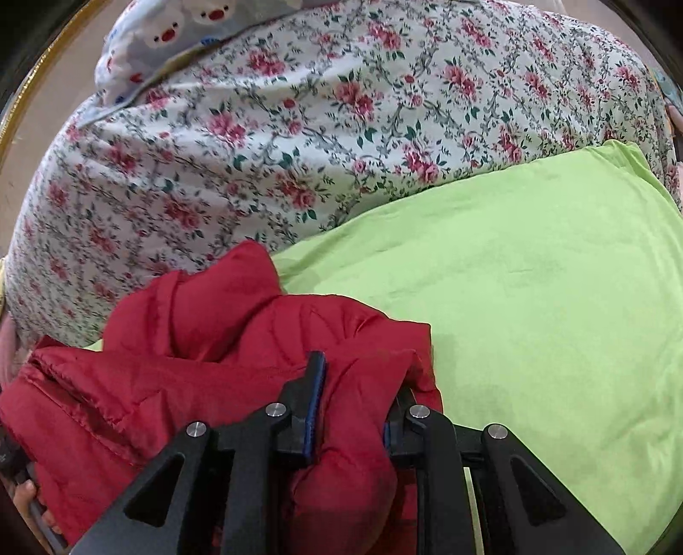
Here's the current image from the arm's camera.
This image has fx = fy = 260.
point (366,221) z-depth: 28.6 centimeters.
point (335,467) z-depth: 7.2 centimeters.
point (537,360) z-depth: 13.5 centimeters.
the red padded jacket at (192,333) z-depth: 20.7 centimeters.
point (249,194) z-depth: 26.7 centimeters.
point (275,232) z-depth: 30.3 centimeters.
